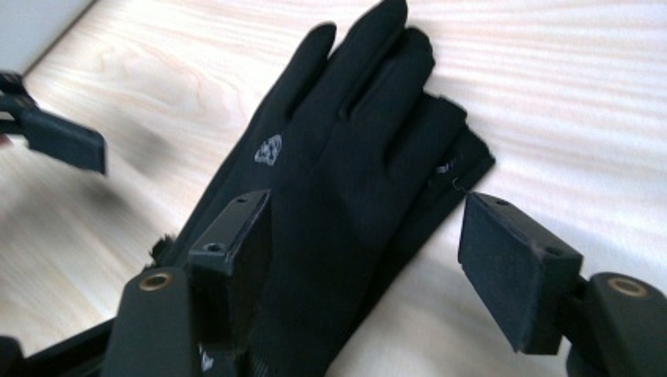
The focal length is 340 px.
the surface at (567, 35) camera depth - 6.2 inches
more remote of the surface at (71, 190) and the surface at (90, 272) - the surface at (71, 190)
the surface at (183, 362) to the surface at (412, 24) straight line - 7.8 inches
